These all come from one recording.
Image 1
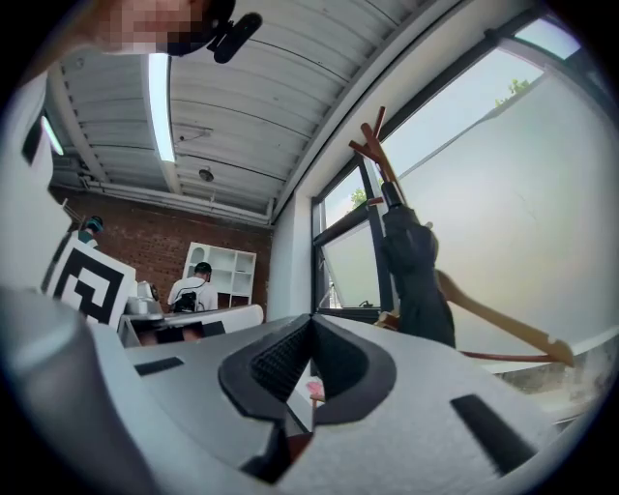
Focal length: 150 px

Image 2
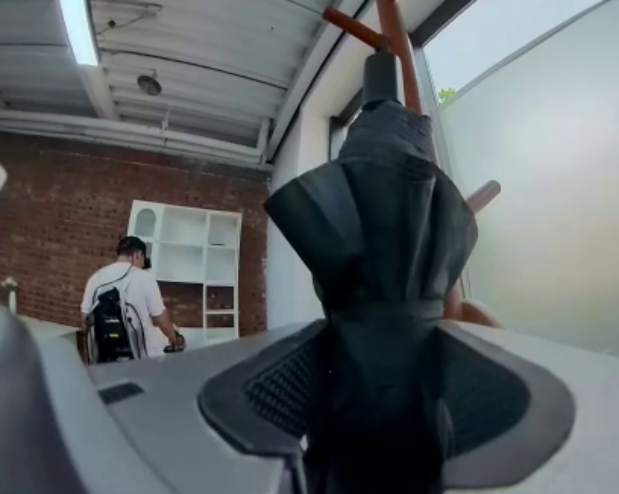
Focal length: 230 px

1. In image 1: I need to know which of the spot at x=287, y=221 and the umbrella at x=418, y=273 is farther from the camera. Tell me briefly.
The more distant is the spot at x=287, y=221.
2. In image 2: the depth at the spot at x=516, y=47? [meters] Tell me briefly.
It's 0.40 m away.
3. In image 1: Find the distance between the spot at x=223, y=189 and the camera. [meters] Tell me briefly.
The camera is 2.16 m from the spot at x=223, y=189.
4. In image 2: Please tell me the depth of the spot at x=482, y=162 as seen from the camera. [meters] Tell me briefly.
Roughly 0.62 m from the viewpoint.
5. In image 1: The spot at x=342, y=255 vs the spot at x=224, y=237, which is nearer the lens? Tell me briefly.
The spot at x=342, y=255.
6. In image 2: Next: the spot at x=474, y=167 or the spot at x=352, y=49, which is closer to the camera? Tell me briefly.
I'd say the spot at x=474, y=167.
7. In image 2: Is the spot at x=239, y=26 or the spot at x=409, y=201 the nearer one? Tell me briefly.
It looks like the spot at x=409, y=201 is nearer.
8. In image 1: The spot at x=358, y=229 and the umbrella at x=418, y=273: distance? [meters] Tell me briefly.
Straight line: 1.15 m.
